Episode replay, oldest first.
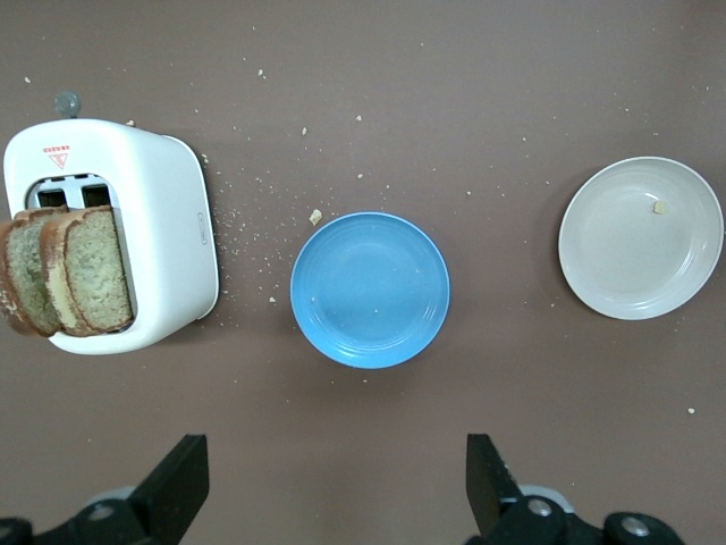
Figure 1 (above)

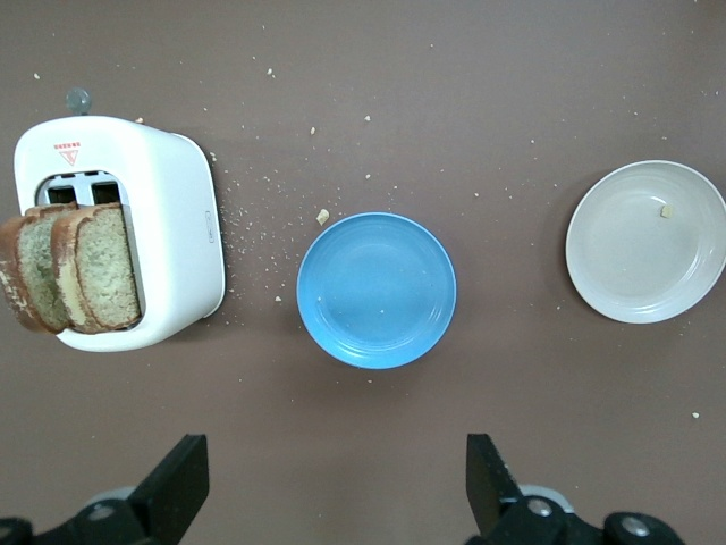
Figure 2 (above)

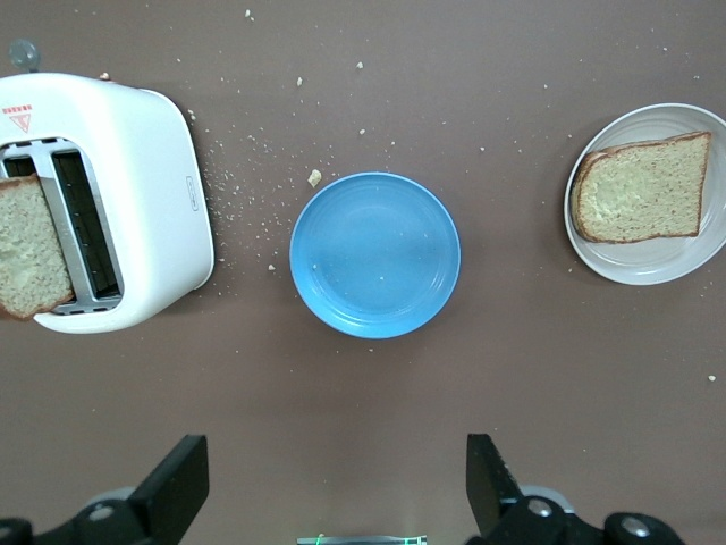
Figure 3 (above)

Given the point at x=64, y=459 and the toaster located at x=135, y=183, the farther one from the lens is the point at x=64, y=459.
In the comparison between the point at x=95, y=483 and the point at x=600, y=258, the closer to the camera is the point at x=600, y=258.
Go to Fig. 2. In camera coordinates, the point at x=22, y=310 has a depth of 0.346 m.
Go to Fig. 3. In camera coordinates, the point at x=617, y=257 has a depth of 0.515 m.
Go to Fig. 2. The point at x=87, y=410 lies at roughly 0.609 m from the camera.
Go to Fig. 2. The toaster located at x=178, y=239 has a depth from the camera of 0.439 m.
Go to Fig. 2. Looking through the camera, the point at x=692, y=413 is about 0.584 m away.
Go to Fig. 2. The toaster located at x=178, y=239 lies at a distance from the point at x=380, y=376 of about 0.308 m.
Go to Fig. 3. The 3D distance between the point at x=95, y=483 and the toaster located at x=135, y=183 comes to 0.511 m.
